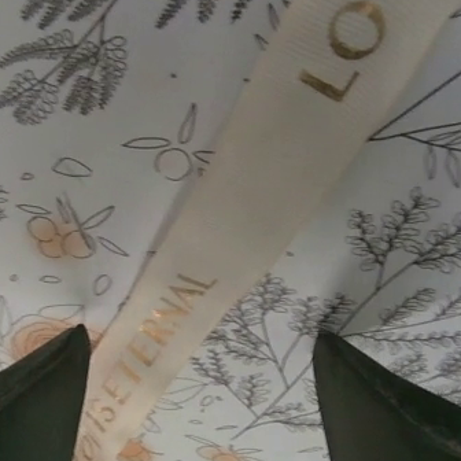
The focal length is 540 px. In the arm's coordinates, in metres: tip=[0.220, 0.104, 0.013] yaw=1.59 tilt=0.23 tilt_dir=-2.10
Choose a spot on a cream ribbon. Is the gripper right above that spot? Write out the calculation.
Cream ribbon: at (362, 21)
Where the gripper would land: (203, 329)
Gap right in the image: about 0.029 m
Gap up in the image: about 0.084 m
Image right, in the arm's axes = (cos(yaw), sin(yaw)) = (cos(1.59), sin(1.59)) = (-0.019, 1.000)
Image up, in the arm's axes = (-sin(yaw), cos(yaw)) = (-1.000, -0.019)
Move = gap right * image right + gap up * image up = 0.029 * (-0.019, 1.000) + 0.084 * (-1.000, -0.019) = (-0.085, 0.027) m
Goal = tip + move = (0.220, 0.104) + (-0.085, 0.027) = (0.135, 0.131) m
Length of the move = sqrt((-0.085)^2 + 0.027^2) = 0.089 m
Lined up (within 0.02 m)? 0.089 >= 0.02, so no
